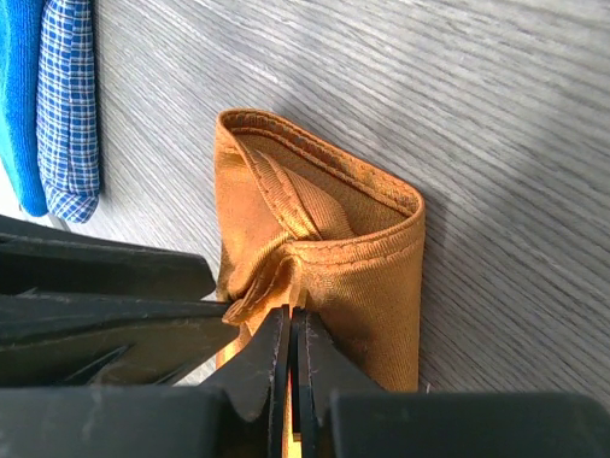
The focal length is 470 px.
- To put the blue towel at (6,3) at the image centre by sliding the object itself, should it move right or left?
[A] right [B] left
- A
- If this photo were rotated 360 degrees, which side would the blue towel at (6,3) be on, left or right?
[A] left [B] right
- A
- Would pulling the blue-and-white checked cloth at (68,145) to the left bring it closer to the centre of the photo?
[A] no [B] yes
- A
